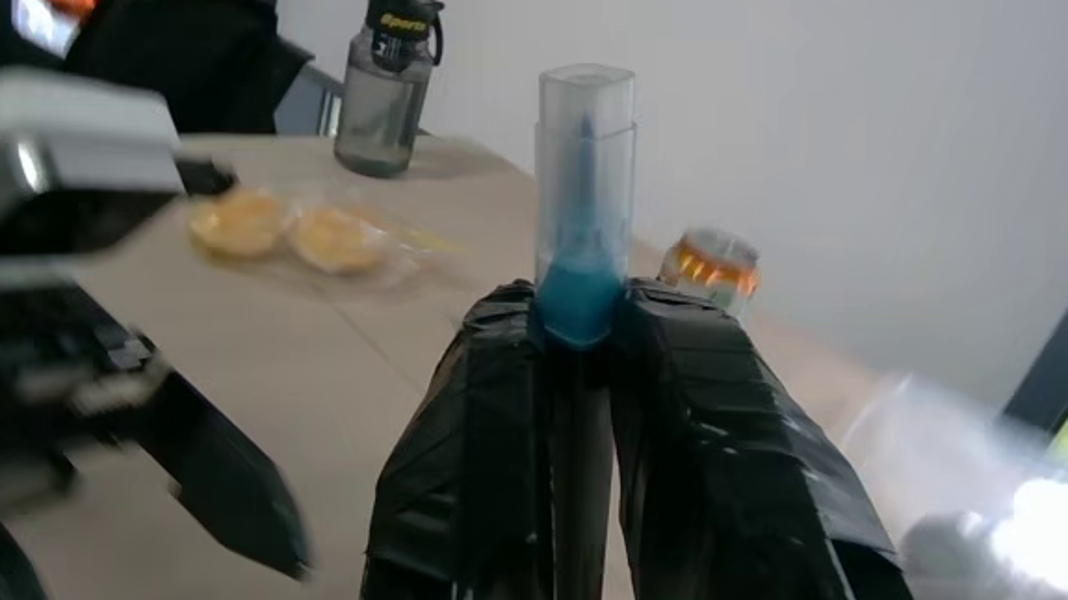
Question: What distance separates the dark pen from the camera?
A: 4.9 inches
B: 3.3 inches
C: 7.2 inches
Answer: B

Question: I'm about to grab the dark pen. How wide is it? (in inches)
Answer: 0.4 inches.

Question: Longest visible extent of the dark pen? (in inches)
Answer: 1.3 inches.

